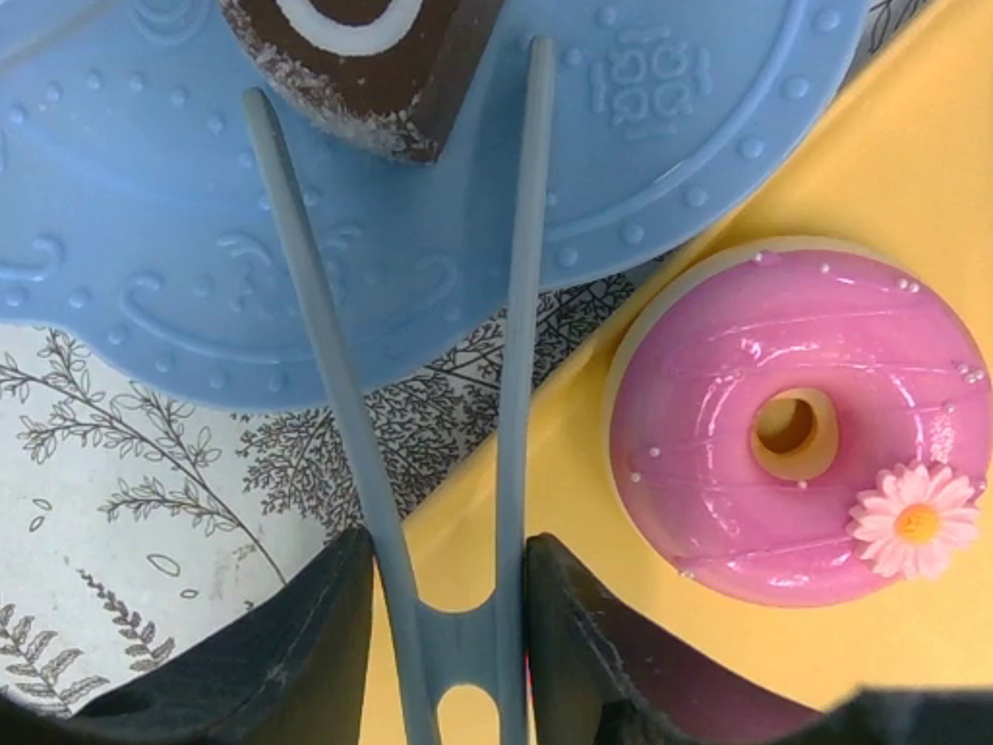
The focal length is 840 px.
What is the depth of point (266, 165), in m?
0.157
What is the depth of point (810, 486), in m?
0.150
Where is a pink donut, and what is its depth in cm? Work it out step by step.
Location: (800, 331)
Endpoints: (656, 548), (932, 293)
Span in the image = √((932 - 656)² + (548 - 293)²) = 376 px
Physical span ≈ 6.3 cm
Distance = focal length · physical span / span in the image = 840 · 6.3 / 376 = 14.1 cm
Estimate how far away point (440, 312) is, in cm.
16.3
